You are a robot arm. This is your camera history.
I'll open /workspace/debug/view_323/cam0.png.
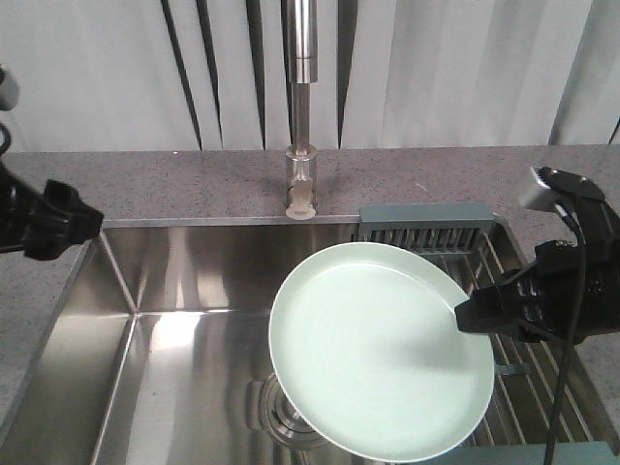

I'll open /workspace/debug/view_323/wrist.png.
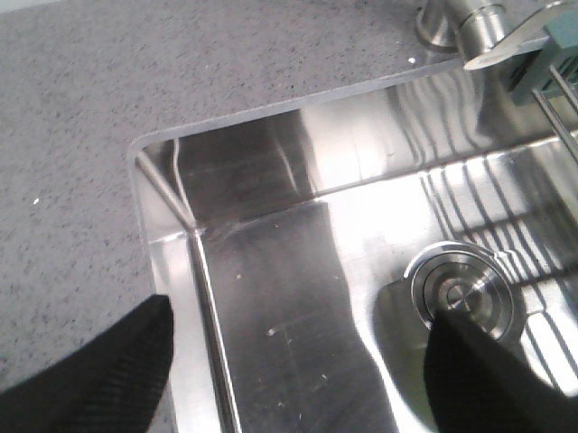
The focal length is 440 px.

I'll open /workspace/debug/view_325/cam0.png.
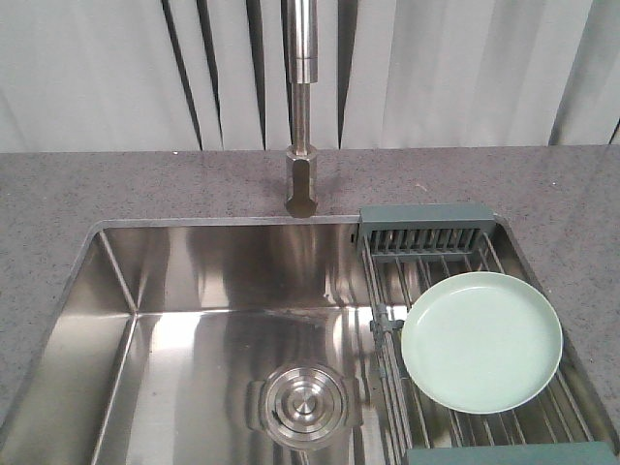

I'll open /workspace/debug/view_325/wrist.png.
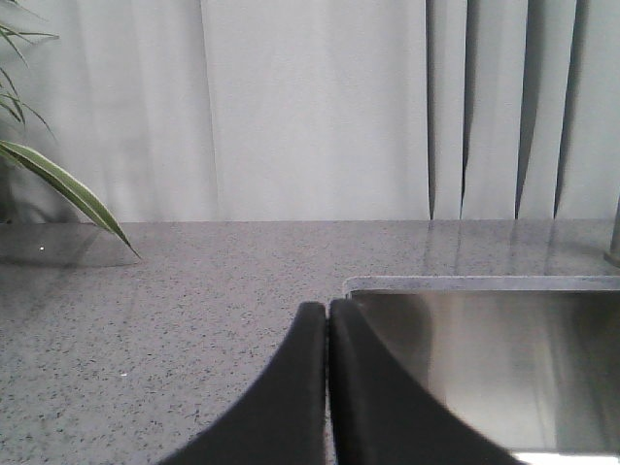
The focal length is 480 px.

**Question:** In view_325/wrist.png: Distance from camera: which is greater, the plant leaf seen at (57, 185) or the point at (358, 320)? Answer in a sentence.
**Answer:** I think the plant leaf seen at (57, 185).

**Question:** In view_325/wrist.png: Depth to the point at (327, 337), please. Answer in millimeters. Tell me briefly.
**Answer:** 97 mm from the camera.

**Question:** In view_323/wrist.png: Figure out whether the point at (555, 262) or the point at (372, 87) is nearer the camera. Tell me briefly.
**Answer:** The point at (372, 87), by the look of it.

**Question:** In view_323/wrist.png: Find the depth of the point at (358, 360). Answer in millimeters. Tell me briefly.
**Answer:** Looks like 475 mm.

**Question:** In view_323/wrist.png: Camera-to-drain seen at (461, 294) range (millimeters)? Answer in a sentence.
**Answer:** It's 502 mm away.

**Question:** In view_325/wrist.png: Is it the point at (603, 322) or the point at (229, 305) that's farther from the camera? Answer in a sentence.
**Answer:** That's the point at (603, 322).

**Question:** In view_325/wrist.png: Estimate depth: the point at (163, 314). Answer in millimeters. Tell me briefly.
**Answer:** Approximately 395 mm.

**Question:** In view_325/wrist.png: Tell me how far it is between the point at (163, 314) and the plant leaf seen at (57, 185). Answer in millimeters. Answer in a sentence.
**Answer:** I get 200 mm.

